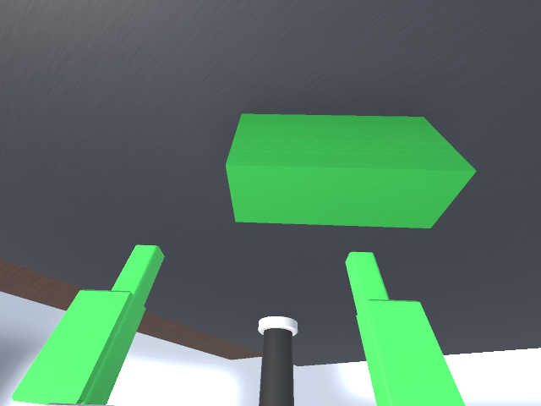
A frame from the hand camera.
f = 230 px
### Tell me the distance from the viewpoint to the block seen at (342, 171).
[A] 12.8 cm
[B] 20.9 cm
A

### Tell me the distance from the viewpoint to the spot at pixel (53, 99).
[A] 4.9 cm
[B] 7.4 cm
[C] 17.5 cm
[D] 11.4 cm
C

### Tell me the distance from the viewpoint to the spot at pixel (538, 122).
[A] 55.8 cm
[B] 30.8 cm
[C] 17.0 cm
C

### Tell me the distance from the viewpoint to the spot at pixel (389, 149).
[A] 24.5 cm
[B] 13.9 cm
B

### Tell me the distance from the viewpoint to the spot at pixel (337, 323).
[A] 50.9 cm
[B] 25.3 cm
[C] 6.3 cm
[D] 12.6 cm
A

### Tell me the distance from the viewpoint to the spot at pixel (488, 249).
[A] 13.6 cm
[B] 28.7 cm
B

